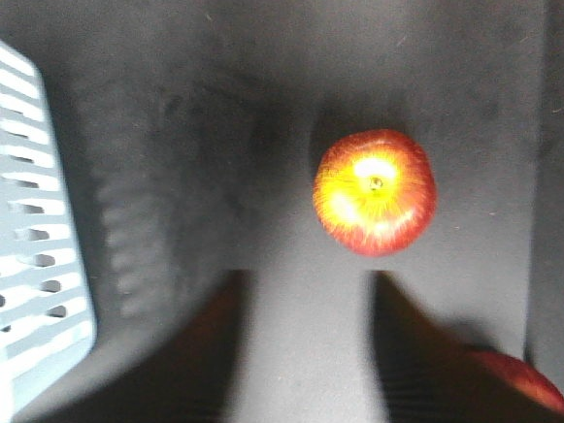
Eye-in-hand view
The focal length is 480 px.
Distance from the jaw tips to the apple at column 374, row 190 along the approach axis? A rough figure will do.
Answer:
around 14cm
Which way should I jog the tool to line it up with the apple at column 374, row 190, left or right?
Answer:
right
